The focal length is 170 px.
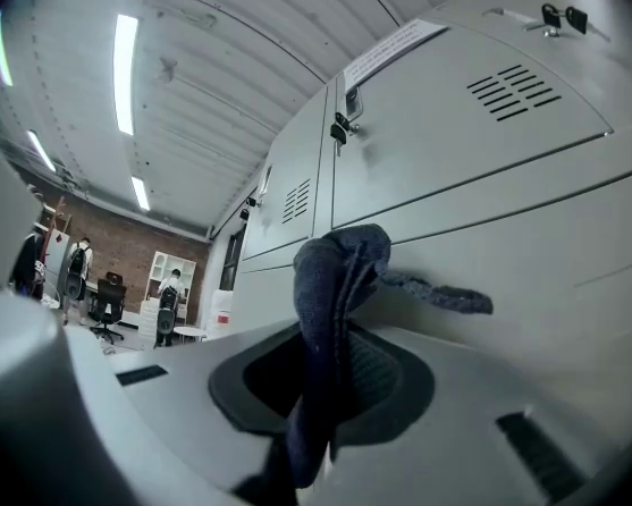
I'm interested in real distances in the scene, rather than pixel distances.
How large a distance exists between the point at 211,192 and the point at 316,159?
10.385ft

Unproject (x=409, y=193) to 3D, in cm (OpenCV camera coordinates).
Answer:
(7.5, -4.7, 12.1)

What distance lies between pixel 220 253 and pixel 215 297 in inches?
109.08

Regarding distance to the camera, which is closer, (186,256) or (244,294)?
(244,294)

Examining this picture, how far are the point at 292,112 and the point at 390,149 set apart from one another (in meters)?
1.717

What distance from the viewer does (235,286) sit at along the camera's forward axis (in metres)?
0.394

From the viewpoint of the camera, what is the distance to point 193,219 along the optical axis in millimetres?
3764

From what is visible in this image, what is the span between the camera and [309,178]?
251 millimetres

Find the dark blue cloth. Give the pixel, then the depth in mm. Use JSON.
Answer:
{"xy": [338, 271], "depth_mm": 95}

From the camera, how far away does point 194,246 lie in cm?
384.7

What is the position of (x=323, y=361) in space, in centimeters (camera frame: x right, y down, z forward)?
(0.4, 6.0, 8.8)

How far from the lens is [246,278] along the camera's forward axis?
346 millimetres

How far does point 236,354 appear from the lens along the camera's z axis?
65 mm

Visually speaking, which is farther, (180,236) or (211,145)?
(180,236)

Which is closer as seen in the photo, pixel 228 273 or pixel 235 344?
pixel 235 344

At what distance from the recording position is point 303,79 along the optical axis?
3.263 ft

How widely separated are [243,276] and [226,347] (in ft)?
1.060

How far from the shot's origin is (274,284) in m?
0.252
